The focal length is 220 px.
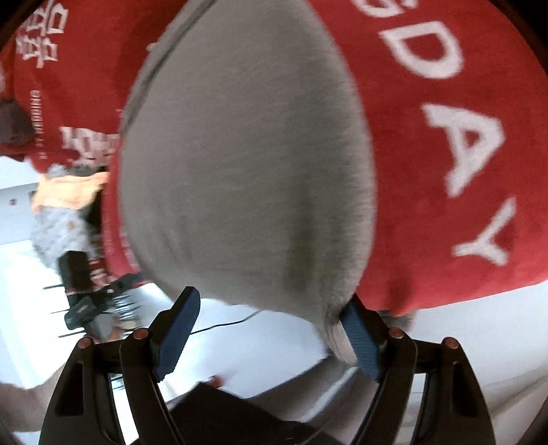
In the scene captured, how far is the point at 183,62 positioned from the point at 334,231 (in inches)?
8.45

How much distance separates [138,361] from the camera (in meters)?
0.05

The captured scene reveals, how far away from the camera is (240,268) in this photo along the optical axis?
13.8cm

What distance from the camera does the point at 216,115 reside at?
0.13m

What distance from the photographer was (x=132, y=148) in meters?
0.27

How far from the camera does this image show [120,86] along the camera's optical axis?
38.3cm

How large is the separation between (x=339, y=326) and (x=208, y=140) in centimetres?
13.8

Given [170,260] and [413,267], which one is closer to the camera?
[413,267]

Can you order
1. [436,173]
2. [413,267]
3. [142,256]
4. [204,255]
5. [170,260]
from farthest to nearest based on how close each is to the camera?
[142,256] → [170,260] → [204,255] → [413,267] → [436,173]

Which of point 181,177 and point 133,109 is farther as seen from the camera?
point 133,109

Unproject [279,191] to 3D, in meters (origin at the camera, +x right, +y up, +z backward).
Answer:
(0.003, 0.015, -0.105)

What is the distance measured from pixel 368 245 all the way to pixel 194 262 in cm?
14.7

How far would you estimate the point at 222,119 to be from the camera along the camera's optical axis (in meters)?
0.12

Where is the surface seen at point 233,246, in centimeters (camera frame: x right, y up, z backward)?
(-2.6, -1.5, -13.5)

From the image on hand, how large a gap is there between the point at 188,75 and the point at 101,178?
945 mm

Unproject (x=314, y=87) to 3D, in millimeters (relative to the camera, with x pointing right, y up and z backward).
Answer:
(19, 61, -83)

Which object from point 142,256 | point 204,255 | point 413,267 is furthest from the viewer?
point 142,256

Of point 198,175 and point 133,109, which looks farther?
point 133,109

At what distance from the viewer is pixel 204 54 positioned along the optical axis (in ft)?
0.44

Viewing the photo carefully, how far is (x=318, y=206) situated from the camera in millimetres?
93

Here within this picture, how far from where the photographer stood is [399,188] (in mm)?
79

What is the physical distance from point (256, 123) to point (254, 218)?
53 mm

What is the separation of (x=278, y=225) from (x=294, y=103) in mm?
62
